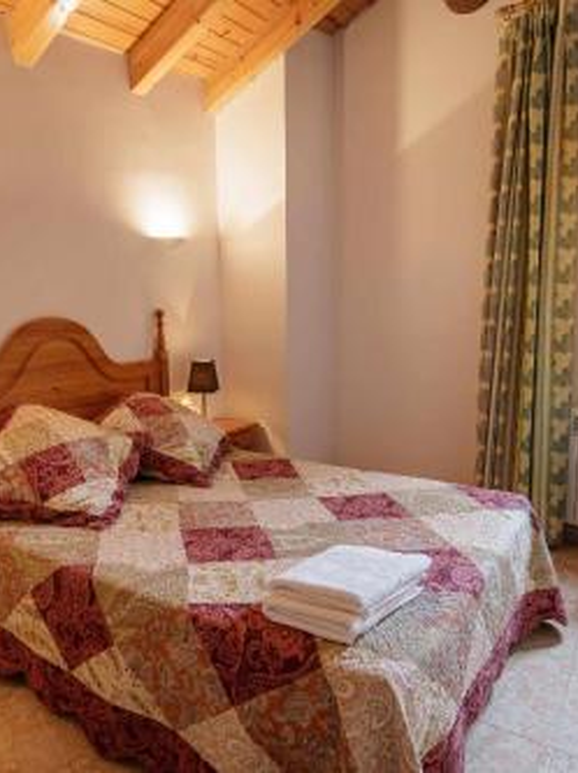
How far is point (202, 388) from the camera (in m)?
3.43
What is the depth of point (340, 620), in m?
1.44
